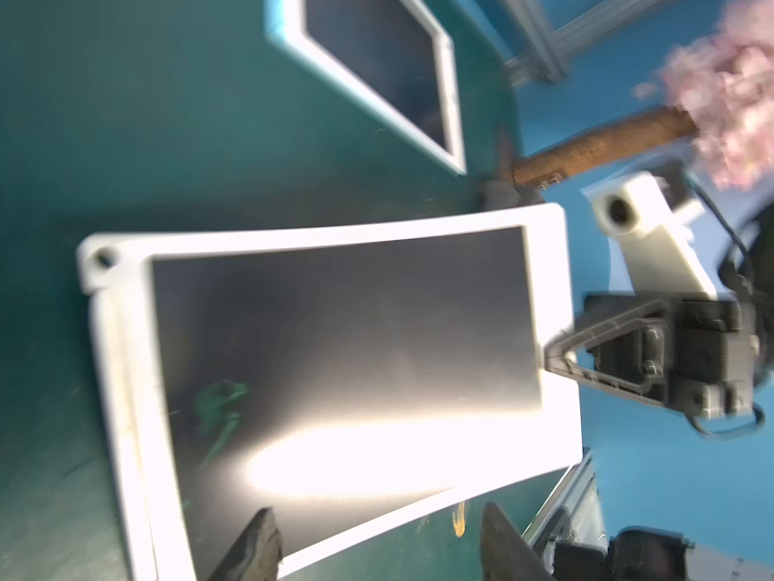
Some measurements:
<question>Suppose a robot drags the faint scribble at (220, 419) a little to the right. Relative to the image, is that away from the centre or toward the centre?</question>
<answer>Toward the centre</answer>
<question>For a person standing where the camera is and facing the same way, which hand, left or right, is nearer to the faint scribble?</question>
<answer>Left</answer>
